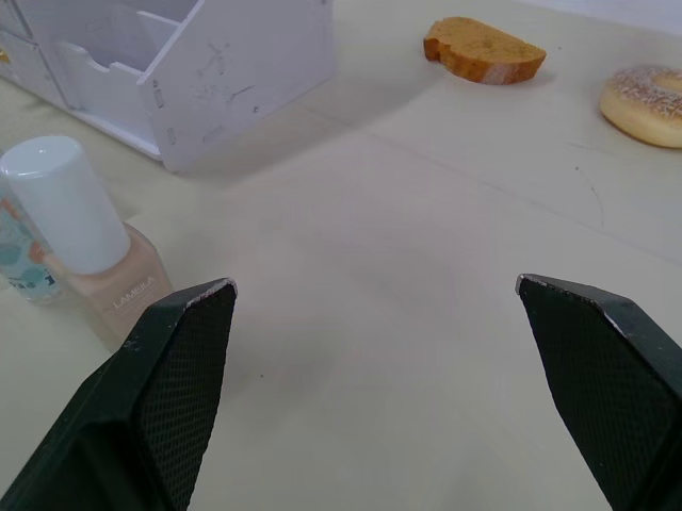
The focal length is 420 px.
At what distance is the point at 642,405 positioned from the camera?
2.43 inches

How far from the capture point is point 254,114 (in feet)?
1.091

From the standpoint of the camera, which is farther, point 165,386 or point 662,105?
point 662,105

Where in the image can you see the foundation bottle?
(91, 250)

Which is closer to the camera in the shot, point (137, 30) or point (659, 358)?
point (659, 358)

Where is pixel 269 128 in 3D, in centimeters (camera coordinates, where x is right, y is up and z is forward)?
(-6.1, 10.0, 33.3)

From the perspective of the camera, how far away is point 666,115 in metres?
0.299

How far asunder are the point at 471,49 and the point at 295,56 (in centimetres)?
16.7

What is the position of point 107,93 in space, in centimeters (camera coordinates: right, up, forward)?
(-16.4, 11.0, 28.3)

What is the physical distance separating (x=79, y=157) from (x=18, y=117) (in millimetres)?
286

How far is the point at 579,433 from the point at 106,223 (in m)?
0.152

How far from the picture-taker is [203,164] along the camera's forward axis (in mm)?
298

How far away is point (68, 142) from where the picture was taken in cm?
13.3

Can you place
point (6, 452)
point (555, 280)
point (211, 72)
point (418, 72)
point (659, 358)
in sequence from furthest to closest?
1. point (418, 72)
2. point (211, 72)
3. point (6, 452)
4. point (555, 280)
5. point (659, 358)

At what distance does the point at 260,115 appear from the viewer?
34.0 cm

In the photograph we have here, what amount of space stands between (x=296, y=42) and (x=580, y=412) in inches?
13.38

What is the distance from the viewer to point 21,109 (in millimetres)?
345

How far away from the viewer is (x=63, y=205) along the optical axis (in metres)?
0.132
